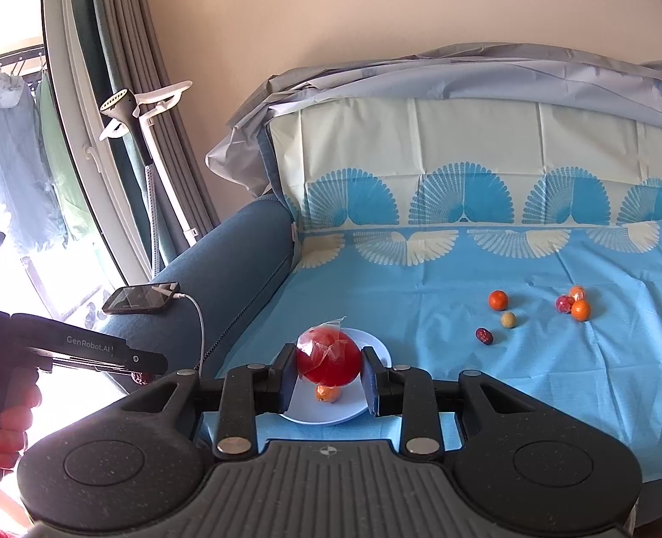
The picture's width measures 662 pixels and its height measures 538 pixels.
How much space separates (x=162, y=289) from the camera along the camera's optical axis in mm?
511

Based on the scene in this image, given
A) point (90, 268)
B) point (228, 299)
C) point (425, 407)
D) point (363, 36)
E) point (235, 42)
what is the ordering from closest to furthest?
1. point (425, 407)
2. point (228, 299)
3. point (363, 36)
4. point (235, 42)
5. point (90, 268)

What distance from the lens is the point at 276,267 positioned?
770mm

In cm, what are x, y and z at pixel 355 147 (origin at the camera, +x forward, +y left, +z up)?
(76.7, -6.2, 30.8)

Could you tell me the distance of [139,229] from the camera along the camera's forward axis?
3.302ft

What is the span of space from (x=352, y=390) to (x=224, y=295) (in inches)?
12.26

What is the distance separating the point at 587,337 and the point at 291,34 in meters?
1.080

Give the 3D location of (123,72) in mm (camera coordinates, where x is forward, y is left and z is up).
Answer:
(769, 710, 682)

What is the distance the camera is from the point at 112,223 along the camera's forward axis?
1.040 m

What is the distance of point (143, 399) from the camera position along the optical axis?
0.237 ft

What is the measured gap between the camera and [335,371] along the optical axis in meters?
0.122

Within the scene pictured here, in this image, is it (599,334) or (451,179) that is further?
(451,179)

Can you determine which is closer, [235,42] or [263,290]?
[263,290]

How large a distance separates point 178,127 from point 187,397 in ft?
4.138

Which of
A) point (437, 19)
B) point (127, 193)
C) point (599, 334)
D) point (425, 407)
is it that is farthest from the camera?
point (127, 193)

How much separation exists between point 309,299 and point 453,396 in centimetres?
58.3

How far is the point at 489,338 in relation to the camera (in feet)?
1.445

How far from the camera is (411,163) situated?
2.422 feet

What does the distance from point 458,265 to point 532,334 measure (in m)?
0.251

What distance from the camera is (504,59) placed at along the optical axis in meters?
0.573

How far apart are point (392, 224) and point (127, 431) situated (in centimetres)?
79.7

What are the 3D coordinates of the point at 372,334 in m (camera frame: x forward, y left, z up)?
(0.544, -0.071, -0.114)

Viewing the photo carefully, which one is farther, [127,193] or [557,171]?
[127,193]
